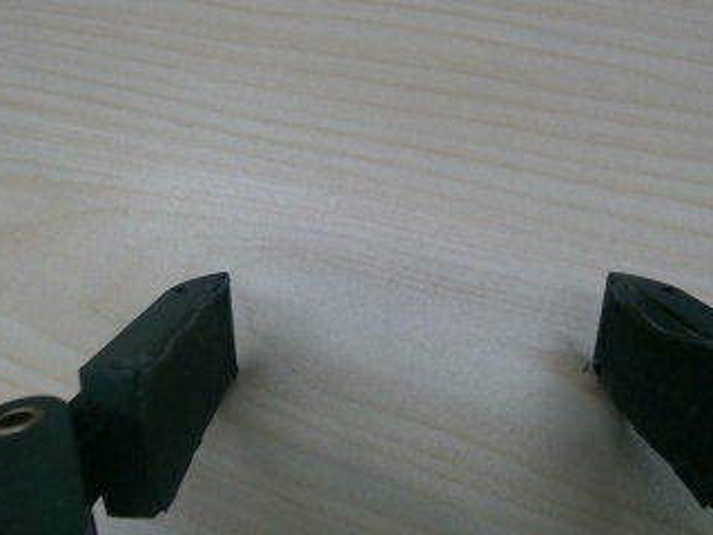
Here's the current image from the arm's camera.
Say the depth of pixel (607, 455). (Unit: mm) approx. 94 mm
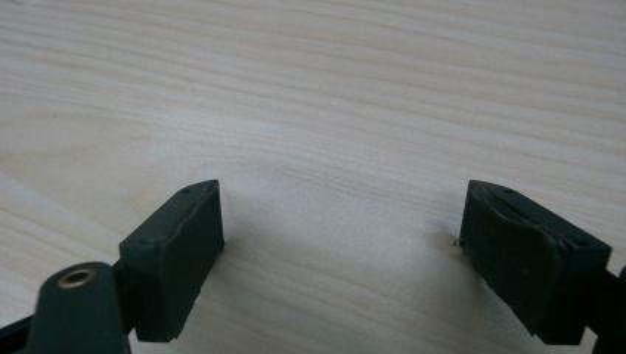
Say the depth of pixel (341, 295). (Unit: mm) approx. 97 mm
